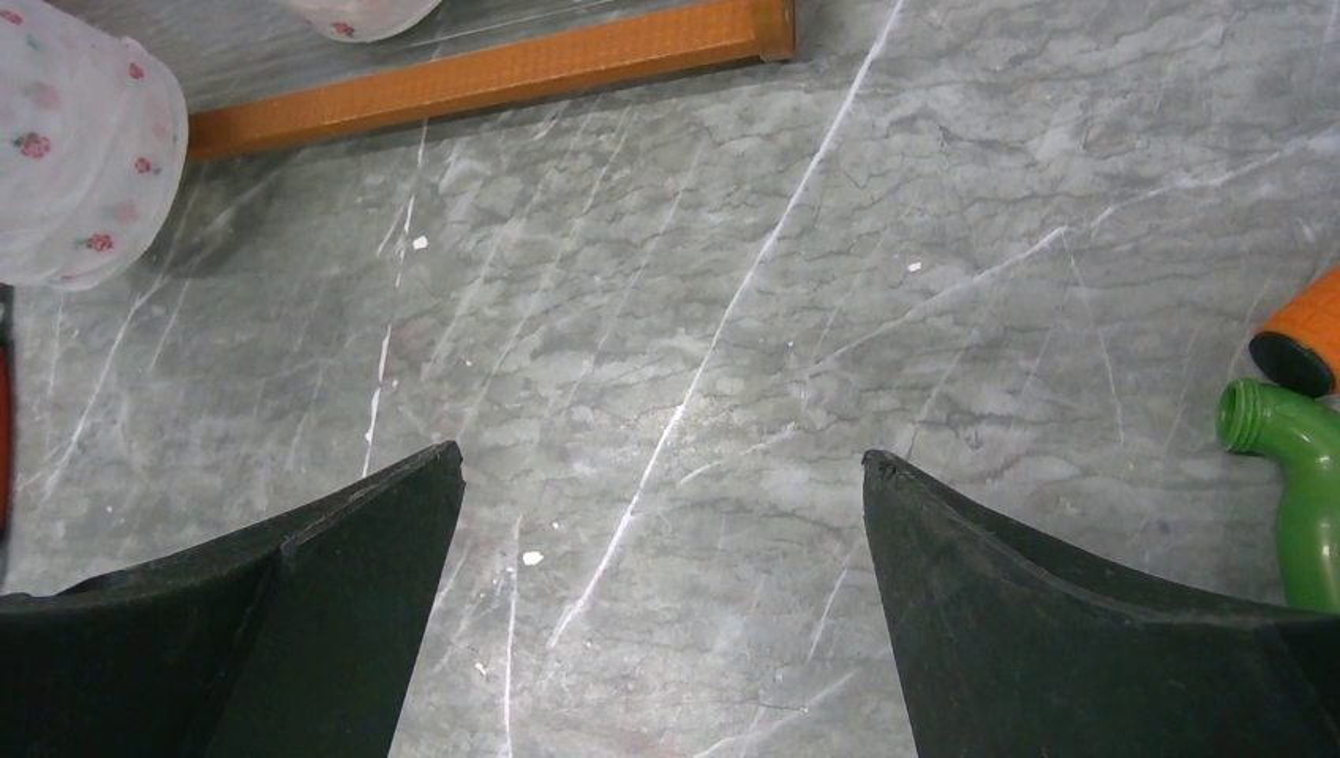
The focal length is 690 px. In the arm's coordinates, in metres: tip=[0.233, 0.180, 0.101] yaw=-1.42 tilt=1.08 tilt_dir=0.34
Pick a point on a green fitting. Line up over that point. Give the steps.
Green fitting: at (1277, 425)
Where the gripper would land: (758, 475)
Gap right in the image ≈ 0.142 m
Gap up in the image ≈ 0.011 m
Image right, in the arm's axes = (cos(yaw), sin(yaw)) = (cos(-1.42), sin(-1.42)) = (0.150, -0.989)
Image up, in the arm's axes = (-sin(yaw), cos(yaw)) = (0.989, 0.150)
Move = gap right × image right + gap up × image up = 0.142 × (0.150, -0.989) + 0.011 × (0.989, 0.150) = (0.032, -0.139) m
Target = tip + move = (0.233, 0.180) + (0.032, -0.139) = (0.265, 0.041) m
Distance to move = √(0.032² + (-0.139)²) = 0.143 m
Lined up to begin with (within 0.02 m)? 0.143 ≥ 0.02, so no
